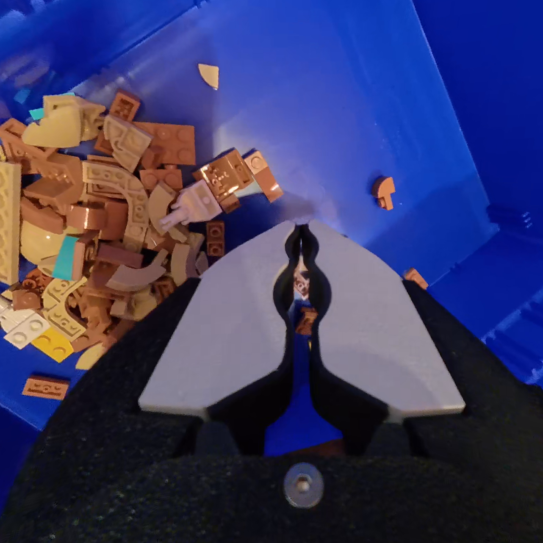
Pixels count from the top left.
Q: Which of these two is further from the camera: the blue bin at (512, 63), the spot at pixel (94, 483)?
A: blue bin at (512, 63)
